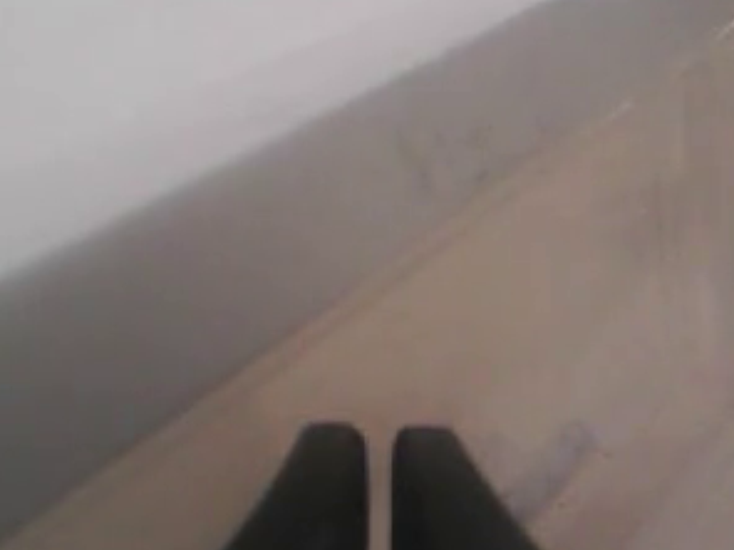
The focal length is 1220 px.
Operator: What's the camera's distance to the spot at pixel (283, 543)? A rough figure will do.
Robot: About 4 in from the camera.
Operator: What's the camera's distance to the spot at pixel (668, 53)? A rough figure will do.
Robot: About 7 in from the camera.
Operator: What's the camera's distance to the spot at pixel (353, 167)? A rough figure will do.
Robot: About 5 in from the camera.
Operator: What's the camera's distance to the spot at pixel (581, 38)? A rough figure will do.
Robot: About 6 in from the camera.
